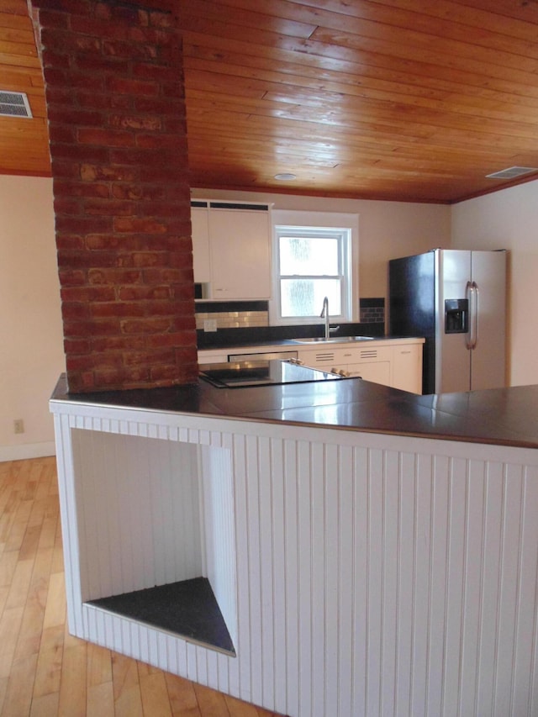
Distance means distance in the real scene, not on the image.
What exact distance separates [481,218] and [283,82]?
3.26 meters

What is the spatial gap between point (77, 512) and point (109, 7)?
5.91 feet

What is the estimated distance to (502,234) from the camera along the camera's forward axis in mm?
4570

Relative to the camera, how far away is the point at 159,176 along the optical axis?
175 centimetres

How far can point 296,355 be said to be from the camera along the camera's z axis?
403cm

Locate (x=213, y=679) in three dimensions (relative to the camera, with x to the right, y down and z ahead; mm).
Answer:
(-181, 1039, 1501)

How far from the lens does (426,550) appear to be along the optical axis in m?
1.17

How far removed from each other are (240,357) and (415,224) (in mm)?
2623

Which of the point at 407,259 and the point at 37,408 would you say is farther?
the point at 407,259

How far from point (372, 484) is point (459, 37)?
195cm

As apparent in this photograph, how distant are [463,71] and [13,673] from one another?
317 cm

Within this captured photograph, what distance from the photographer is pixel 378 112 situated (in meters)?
2.75

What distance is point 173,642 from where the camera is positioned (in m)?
1.57

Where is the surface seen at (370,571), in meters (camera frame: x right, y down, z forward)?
(0.27, 0.56, 1.22)

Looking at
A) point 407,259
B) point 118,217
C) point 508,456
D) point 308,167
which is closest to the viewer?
point 508,456

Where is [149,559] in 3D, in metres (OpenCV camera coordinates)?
(-0.48, 0.80, 1.86)

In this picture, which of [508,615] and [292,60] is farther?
[292,60]

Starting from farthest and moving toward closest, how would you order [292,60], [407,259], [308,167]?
[407,259], [308,167], [292,60]

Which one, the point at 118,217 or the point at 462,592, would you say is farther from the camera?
the point at 118,217

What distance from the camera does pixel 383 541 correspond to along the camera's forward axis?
3.93 feet

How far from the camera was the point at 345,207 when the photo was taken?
478 cm

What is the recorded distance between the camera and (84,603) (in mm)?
1743

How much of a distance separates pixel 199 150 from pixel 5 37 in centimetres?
155
